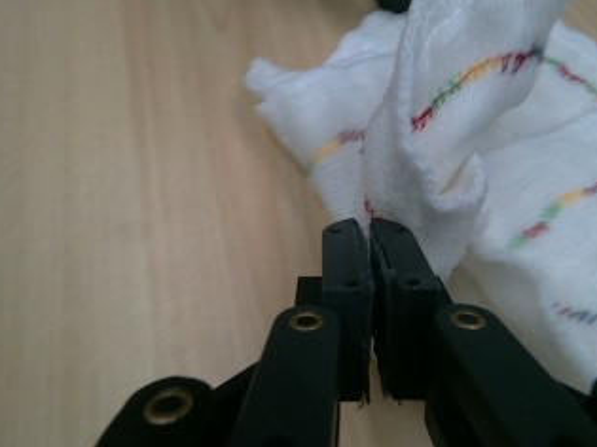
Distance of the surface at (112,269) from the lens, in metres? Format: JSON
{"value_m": 0.144}
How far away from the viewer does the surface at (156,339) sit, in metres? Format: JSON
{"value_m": 0.134}
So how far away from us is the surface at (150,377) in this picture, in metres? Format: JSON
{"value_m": 0.129}
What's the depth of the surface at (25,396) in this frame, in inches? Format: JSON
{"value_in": 5.0}
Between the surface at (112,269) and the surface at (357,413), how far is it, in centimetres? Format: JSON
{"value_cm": 9.3}
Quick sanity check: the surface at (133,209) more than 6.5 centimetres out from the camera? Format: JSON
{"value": true}
